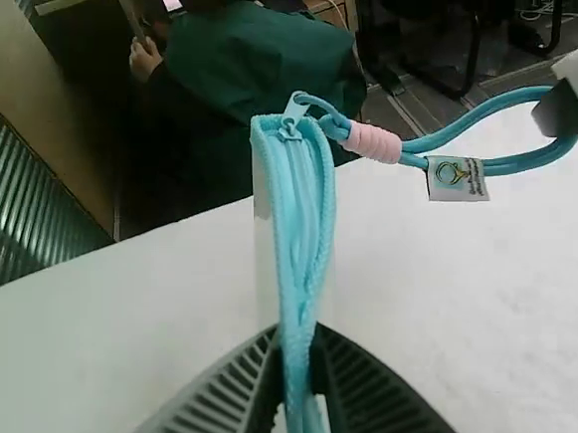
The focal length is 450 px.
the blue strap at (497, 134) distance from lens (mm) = 533
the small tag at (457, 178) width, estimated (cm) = 3.1
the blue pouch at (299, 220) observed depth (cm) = 14.1
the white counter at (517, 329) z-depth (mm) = 376
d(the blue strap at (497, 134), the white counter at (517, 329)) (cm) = 25.8
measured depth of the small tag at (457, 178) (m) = 0.248
